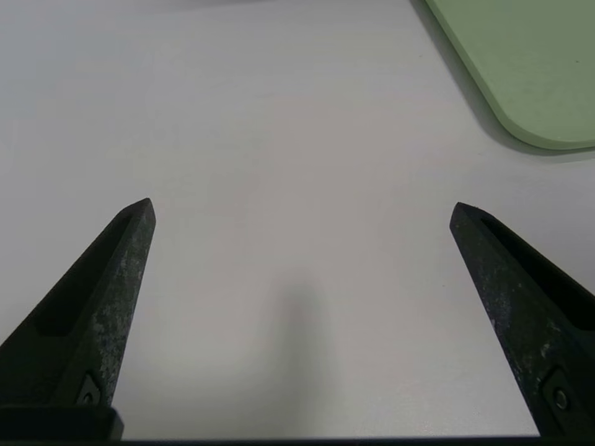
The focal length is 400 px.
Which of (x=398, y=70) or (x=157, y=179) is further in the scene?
(x=398, y=70)

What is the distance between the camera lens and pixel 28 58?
325 millimetres

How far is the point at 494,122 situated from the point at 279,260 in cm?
17.7

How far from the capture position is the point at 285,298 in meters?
0.209

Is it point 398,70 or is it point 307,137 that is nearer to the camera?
point 307,137

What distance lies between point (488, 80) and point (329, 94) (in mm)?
115

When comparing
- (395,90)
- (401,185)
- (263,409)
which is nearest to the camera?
(263,409)

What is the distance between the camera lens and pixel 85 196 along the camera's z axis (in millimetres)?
245

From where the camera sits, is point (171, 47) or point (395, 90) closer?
point (395, 90)

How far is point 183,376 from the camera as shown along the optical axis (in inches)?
7.37

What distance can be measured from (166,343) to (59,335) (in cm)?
13.3

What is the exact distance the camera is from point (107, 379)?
8.1 centimetres

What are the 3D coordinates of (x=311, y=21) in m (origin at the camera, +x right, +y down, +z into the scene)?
(0.012, -0.174, 0.346)

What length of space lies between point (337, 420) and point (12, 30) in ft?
1.375

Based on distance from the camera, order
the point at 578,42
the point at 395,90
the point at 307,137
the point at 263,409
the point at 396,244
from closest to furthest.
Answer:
the point at 263,409, the point at 396,244, the point at 307,137, the point at 395,90, the point at 578,42

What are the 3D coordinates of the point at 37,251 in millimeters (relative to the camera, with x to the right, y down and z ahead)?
(-152, 17, 224)

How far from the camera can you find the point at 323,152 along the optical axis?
26.4cm

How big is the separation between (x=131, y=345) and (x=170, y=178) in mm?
107

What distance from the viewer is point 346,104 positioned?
0.288 m

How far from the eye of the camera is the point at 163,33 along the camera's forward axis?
341 millimetres

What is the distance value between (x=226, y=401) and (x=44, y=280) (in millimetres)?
124

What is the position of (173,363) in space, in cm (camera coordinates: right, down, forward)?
(-6.1, 6.9, 19.0)

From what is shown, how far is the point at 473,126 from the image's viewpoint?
27.6 centimetres
